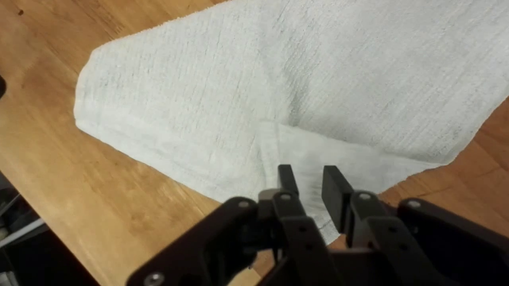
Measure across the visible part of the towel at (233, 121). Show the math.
Actual span ~ 38.1 cm
Endpoints: (75, 121), (484, 121)
Span in pixels = 484 - 75 = 409 px
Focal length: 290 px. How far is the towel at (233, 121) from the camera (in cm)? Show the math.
Depth = focal length * actual span / span in pixels = 290 * 38.1 / 409 = 27.0 cm
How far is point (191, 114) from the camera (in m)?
0.295
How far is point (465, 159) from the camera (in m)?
0.251
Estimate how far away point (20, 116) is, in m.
0.319
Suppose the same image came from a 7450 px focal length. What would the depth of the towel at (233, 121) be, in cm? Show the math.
Depth = focal length * actual span / span in pixels = 7450 * 38.1 / 409 = 694.0 cm
